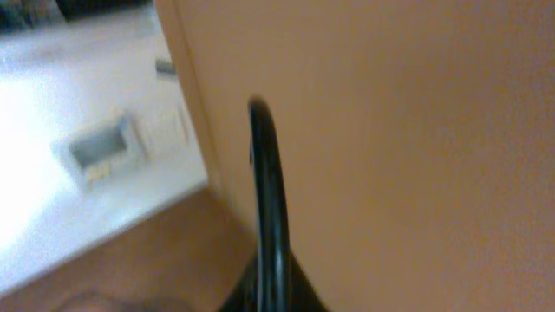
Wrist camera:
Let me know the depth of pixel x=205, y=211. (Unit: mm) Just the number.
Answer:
649
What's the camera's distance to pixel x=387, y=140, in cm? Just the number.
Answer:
23.2
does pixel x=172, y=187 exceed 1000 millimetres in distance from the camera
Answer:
no
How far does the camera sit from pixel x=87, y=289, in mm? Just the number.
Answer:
518
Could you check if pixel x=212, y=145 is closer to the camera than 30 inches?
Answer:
yes
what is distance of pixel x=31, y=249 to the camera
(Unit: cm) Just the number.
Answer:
50.5
